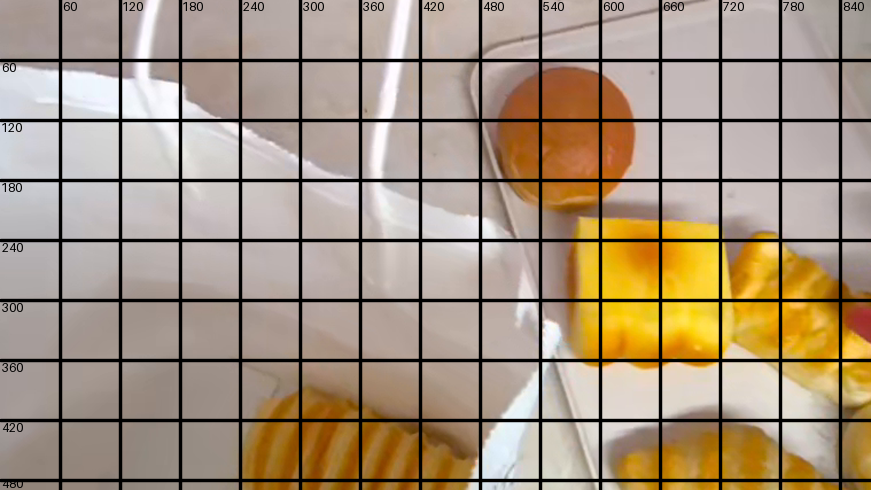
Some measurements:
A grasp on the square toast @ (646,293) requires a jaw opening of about 93 mm.
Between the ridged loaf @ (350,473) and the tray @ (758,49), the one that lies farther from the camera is the tray.
